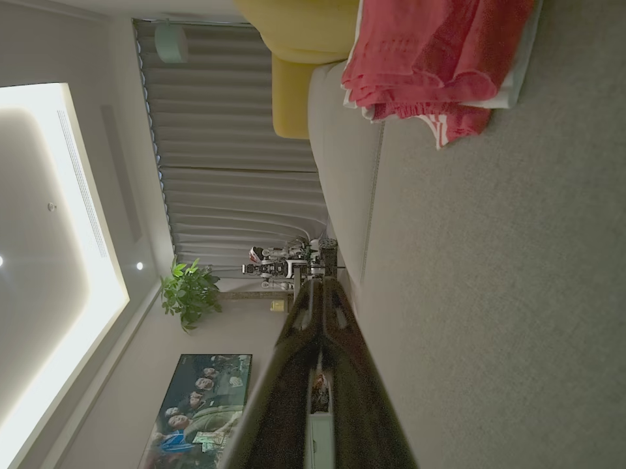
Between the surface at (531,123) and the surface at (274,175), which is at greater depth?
the surface at (274,175)

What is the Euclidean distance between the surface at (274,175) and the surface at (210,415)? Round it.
89 inches

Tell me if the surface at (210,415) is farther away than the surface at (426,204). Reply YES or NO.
YES

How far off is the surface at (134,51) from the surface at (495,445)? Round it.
140 inches

